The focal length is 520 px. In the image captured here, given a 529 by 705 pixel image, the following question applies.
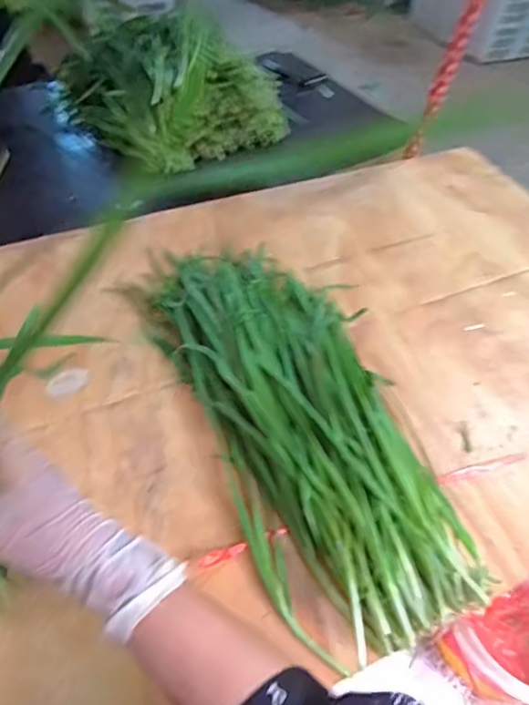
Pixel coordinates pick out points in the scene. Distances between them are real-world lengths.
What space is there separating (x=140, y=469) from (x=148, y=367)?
12.1 cm

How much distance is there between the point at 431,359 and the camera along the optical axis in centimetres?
59.3

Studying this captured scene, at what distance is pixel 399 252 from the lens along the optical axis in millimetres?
717

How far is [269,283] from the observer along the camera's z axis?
63.2 centimetres

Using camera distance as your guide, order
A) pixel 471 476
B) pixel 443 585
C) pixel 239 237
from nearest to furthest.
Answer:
pixel 443 585 → pixel 471 476 → pixel 239 237

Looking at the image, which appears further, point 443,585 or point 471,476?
point 471,476

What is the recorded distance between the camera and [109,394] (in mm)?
540

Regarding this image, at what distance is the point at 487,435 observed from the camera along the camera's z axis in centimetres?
52.8

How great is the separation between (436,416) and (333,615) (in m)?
0.23

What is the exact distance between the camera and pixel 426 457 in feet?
1.64

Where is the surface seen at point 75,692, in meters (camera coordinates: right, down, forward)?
(-0.137, 0.246, 0.373)

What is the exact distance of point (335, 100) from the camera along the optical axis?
1118mm

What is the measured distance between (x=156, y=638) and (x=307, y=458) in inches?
8.14

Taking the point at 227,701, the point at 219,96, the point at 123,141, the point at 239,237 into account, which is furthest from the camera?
the point at 123,141

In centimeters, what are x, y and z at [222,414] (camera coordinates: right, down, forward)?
(-4.1, 6.1, 50.5)

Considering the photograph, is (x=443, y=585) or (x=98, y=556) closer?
(x=98, y=556)

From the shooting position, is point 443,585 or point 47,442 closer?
point 443,585

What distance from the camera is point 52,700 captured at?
0.37 metres

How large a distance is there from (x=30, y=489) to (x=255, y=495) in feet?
0.70

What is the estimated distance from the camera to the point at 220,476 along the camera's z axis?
0.48 meters

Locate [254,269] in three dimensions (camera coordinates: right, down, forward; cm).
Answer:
(-1.2, -10.6, 65.7)

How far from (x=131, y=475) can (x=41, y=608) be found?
128 mm

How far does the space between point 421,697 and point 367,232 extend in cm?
72.4
